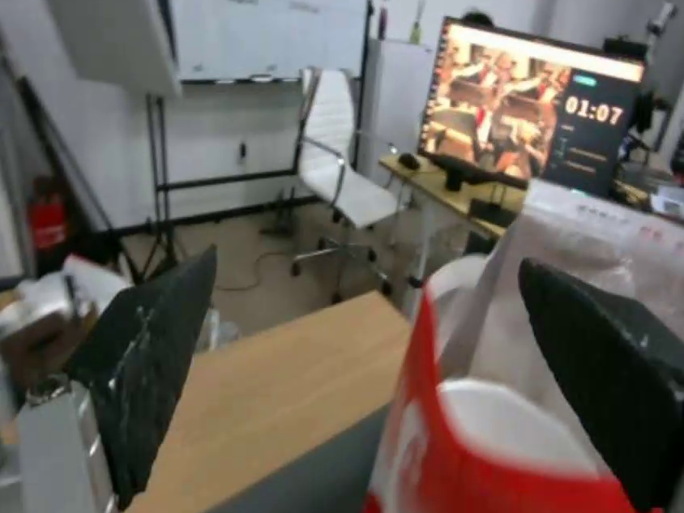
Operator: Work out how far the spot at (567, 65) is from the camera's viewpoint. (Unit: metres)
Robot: About 1.22 m.
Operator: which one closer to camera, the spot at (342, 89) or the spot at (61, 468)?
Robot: The spot at (61, 468).
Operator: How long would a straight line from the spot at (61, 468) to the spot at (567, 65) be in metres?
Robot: About 1.46 m.
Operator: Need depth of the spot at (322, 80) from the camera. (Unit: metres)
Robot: About 2.52 m.
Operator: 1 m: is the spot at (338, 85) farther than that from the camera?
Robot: Yes.
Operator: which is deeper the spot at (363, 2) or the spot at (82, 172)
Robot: The spot at (363, 2).
